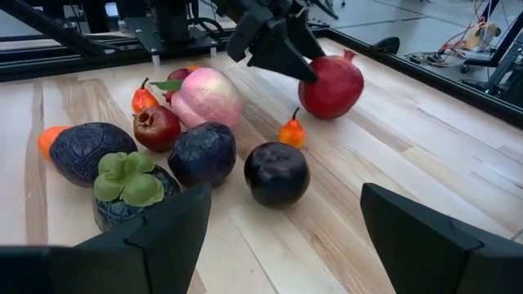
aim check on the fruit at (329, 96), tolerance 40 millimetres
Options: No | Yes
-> No
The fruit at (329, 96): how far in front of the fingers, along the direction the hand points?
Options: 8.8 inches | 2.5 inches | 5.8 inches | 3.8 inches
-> 8.8 inches
